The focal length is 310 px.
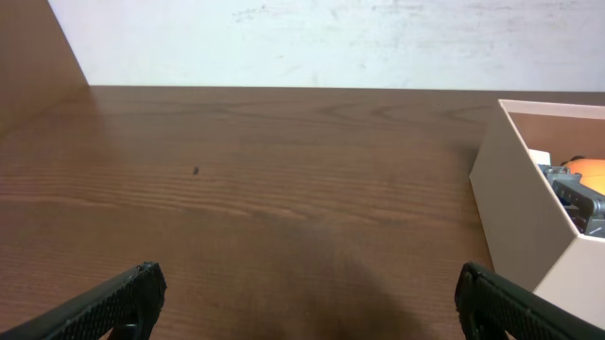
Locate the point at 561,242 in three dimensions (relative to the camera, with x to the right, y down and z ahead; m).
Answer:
(0.150, 0.042, 0.178)

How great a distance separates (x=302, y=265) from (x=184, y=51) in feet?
1.637

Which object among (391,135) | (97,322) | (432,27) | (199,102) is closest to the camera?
(97,322)

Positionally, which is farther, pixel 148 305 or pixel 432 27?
pixel 432 27

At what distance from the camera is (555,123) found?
309 mm

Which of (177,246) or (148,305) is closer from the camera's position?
(148,305)

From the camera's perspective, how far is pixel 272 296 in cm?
25.8

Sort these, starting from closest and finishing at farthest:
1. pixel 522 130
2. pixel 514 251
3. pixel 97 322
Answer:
pixel 97 322 < pixel 514 251 < pixel 522 130

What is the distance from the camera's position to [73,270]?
0.933 feet

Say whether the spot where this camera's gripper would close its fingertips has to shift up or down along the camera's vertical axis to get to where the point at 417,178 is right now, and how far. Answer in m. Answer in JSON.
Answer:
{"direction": "up", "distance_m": 0.024}

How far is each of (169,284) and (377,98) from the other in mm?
445

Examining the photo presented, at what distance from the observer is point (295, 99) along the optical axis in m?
0.564

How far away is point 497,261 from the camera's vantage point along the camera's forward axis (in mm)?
265

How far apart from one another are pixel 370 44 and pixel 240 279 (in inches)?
17.93

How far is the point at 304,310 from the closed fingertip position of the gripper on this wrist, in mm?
172

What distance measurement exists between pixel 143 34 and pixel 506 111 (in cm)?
61.1

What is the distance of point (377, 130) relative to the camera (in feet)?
1.531

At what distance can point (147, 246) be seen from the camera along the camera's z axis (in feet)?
1.000

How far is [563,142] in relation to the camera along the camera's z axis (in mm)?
320

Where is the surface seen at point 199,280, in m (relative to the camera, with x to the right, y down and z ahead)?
(-0.093, 0.098, 0.271)

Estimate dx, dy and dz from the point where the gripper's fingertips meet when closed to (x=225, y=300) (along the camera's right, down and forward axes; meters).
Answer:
(-0.065, 0.075, 0.161)

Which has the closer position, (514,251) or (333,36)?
(514,251)

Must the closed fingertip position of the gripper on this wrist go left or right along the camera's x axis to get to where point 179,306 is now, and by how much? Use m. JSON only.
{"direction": "left", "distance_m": 0.103}

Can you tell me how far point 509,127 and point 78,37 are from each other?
0.739 meters

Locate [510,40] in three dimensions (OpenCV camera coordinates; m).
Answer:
(0.350, -0.222, 0.515)

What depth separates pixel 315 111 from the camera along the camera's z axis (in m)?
0.523

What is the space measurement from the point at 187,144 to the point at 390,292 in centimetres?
34.8
